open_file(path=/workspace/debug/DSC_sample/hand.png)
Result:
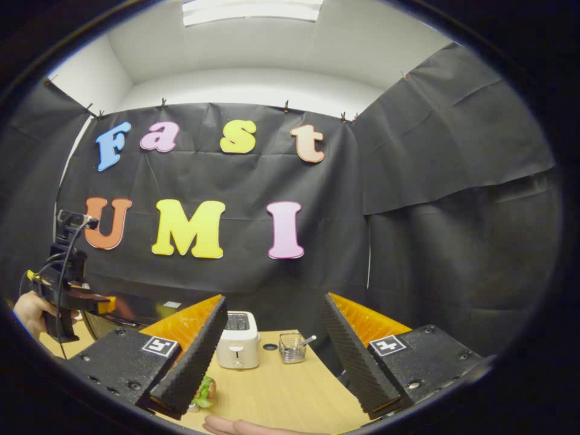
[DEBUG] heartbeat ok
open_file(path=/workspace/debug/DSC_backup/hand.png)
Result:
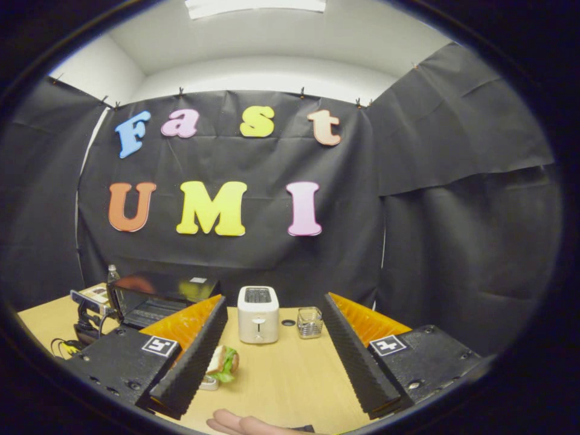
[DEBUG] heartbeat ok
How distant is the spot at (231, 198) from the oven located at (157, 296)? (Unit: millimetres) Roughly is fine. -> It comes to 635 millimetres.
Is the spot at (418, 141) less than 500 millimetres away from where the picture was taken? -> no
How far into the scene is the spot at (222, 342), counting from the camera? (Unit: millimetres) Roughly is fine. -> Close to 512 millimetres.
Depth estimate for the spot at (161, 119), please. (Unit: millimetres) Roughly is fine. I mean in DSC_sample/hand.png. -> About 842 millimetres.
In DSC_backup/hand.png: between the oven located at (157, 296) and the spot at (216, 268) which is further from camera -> The spot at (216, 268) is more distant.
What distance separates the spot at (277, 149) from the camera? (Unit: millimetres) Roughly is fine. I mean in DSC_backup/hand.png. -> It's roughly 993 millimetres from the lens.
